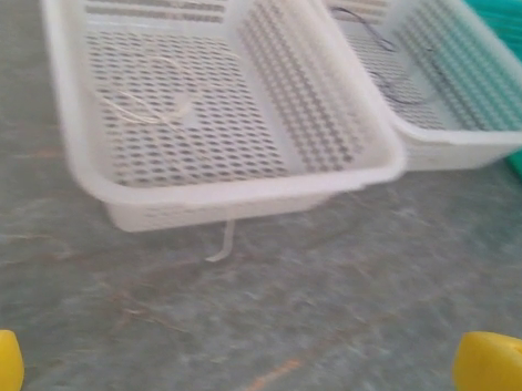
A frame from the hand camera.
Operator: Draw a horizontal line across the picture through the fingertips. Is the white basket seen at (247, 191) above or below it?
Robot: The white basket seen at (247, 191) appears above the fingertips in the picture.
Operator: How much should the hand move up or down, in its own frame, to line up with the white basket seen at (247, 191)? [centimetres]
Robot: The gripper should go 5.1 cm down.
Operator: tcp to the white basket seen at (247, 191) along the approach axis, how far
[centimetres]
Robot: Looks like 18.7 cm.
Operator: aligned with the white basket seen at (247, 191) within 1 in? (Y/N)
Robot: N.
